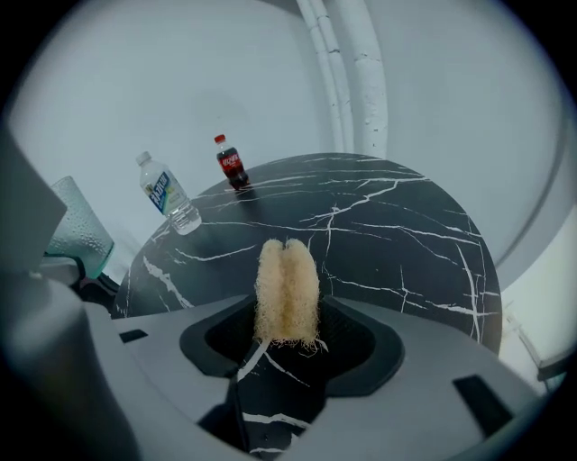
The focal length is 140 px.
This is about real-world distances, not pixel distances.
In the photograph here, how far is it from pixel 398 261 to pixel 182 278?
283 mm

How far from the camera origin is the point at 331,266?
0.133m

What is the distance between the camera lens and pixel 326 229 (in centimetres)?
17.5

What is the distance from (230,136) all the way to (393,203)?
0.753 meters

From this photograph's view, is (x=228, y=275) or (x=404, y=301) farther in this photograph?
(x=228, y=275)

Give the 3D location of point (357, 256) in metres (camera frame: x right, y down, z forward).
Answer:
(0.072, 0.028, 0.134)

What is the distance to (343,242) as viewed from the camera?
0.151 meters

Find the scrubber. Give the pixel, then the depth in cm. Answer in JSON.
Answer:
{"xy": [287, 291], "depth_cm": 9.9}

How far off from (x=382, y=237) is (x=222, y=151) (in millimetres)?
406

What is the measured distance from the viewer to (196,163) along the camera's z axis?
0.588m

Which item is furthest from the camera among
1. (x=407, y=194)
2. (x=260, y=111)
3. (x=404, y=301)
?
(x=260, y=111)

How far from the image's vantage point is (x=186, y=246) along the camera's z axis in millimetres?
236

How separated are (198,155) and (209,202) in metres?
0.409

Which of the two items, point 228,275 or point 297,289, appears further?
point 228,275

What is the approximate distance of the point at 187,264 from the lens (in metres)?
0.193

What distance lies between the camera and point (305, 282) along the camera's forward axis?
0.332ft

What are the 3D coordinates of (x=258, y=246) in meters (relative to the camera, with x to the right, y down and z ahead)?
(-0.043, 0.023, 0.183)

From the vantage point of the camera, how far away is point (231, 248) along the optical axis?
7.70 inches
